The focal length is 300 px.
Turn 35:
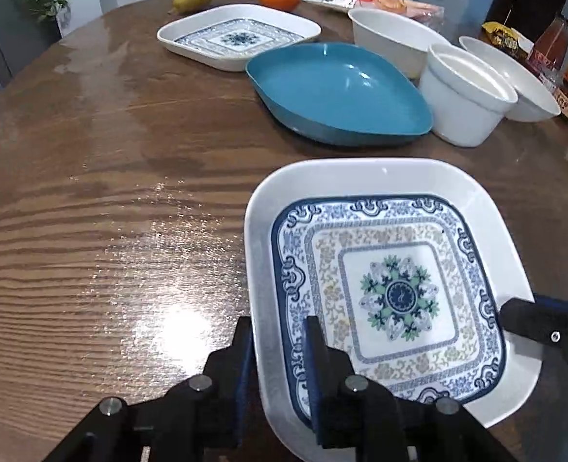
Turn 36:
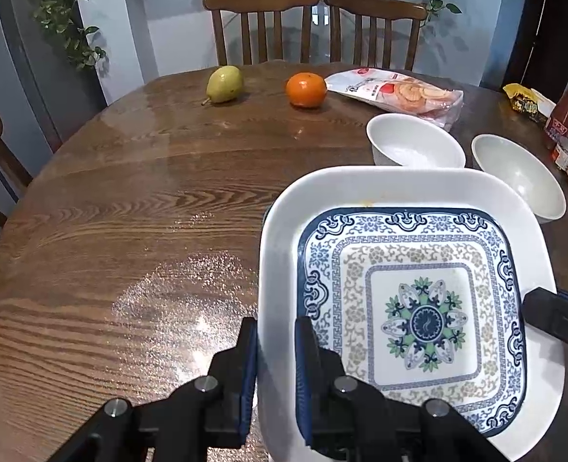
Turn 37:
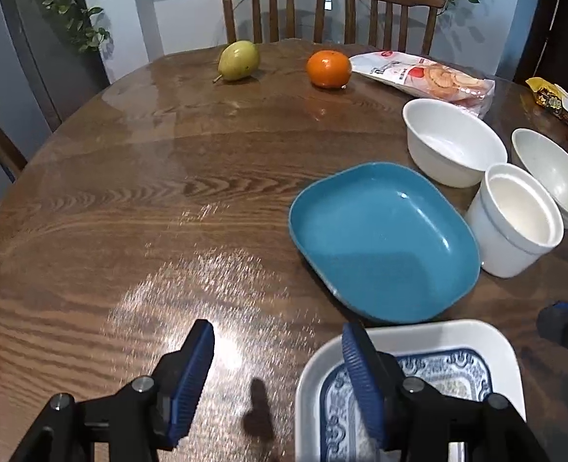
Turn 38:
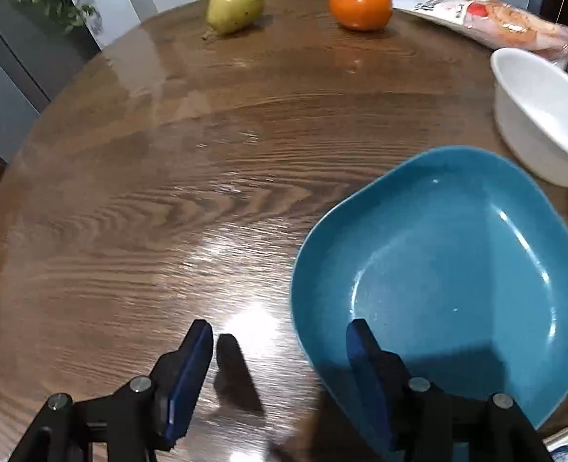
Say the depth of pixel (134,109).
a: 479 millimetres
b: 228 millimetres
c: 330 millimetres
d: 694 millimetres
b: 228 millimetres
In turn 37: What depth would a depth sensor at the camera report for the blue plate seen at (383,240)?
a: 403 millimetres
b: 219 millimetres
b: 219 millimetres
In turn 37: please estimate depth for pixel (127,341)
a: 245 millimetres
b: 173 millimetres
b: 173 millimetres
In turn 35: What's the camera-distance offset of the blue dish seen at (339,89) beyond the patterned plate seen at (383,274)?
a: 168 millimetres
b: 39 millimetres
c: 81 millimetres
c: 81 millimetres
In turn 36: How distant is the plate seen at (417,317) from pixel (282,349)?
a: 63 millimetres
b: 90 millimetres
a: 63 millimetres
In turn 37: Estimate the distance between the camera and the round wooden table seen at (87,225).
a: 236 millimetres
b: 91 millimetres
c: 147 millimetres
a: 236 millimetres
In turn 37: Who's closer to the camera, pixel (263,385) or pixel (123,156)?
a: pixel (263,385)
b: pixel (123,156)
a: pixel (263,385)
